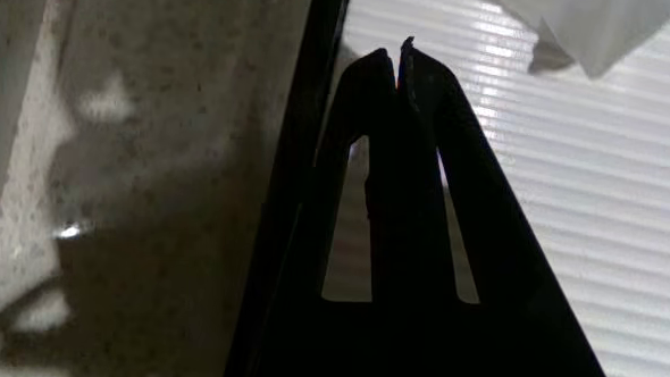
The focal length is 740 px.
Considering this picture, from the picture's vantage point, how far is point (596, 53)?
0.579 ft

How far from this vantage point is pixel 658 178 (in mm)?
201

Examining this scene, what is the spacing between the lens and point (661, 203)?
7.87 inches

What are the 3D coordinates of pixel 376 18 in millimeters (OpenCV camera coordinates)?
(12, -50, 209)

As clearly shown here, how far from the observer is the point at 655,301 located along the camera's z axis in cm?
19.6

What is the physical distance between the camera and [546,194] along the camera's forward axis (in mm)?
200

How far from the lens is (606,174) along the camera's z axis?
0.202 m

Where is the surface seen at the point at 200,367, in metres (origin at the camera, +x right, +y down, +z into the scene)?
(-0.040, 0.052, 0.227)

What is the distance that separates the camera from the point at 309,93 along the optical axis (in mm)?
211

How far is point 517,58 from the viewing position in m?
0.209

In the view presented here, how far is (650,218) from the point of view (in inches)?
7.84

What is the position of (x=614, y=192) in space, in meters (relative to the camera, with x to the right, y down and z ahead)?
(0.076, 0.001, 0.200)
